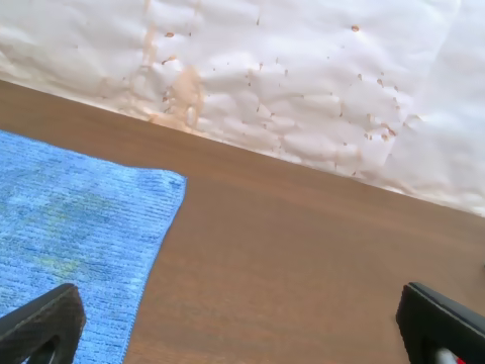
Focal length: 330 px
The depth of the cloth at (40, 216) is 13.0 inches.
To line the gripper up with the cloth at (40, 216), it needs to move 8.2 inches left.
